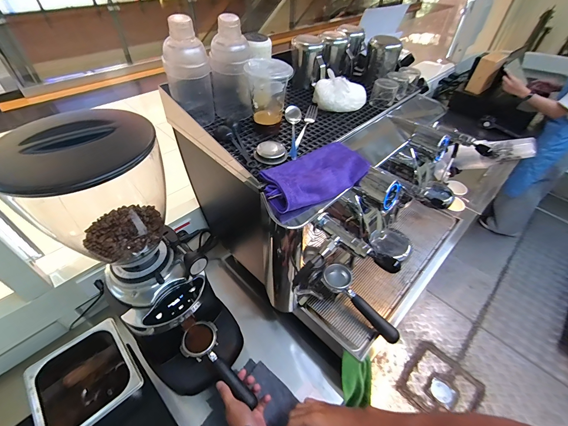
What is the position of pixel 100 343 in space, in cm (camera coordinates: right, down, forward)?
(-39.1, 27.8, 58.5)

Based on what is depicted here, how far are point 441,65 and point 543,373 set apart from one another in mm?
1812

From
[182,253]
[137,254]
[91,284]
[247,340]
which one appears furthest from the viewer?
[247,340]

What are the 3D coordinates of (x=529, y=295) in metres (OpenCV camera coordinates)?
(1.494, 0.502, 1.668)

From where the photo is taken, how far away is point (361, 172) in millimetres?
526

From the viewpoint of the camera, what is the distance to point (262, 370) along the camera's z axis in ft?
2.190

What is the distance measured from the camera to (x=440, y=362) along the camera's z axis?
144.4 centimetres

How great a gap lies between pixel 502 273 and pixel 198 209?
197.3 centimetres

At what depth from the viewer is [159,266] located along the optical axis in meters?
0.527

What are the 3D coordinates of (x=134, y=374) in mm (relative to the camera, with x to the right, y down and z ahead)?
(-288, 311, 528)

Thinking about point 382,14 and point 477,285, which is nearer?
point 382,14

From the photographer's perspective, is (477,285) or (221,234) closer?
(221,234)

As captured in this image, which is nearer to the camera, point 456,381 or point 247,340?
point 247,340

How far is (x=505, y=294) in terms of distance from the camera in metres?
1.680

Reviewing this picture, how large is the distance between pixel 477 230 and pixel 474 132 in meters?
0.858

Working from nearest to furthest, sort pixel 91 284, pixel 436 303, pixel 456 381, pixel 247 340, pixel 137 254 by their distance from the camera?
pixel 137 254, pixel 91 284, pixel 247 340, pixel 456 381, pixel 436 303

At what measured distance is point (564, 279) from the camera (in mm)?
1702

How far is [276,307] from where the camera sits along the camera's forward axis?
2.281ft

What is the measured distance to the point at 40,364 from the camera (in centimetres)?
53.3

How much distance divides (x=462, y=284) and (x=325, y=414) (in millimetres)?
1626

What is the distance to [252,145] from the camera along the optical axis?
577mm

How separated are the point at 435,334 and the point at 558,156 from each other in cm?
114.2

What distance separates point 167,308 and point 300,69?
2.231 feet
